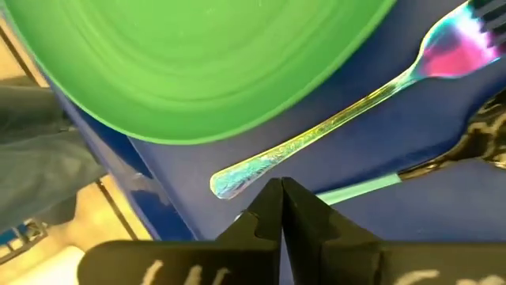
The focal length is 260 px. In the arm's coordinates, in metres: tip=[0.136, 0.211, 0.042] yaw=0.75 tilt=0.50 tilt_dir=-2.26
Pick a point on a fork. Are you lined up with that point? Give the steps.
Fork: pixel (331, 127)
Where the gripper would land: (312, 146)
Offset right in the image ≈ 0.009 m
Offset up in the image ≈ 0.013 m
Image right, in the arm's axes = (cos(yaw), sin(yaw)) = (cos(0.75), sin(0.75)) = (0.732, 0.682)
Image up, in the arm's axes = (-sin(yaw), cos(yaw)) = (-0.682, 0.732)
Move = offset right * image right + offset up * image up = 0.009 * (0.732, 0.682) + 0.013 * (-0.682, 0.732) = (-0.002, 0.016) m
Goal = tip + move = (0.136, 0.211) + (-0.002, 0.016) = (0.134, 0.227) m
Distance to move = sqrt((-0.002)^2 + 0.016^2) = 0.016 m
Lined up (within 0.02 m)? 0.016 < 0.02, so yes
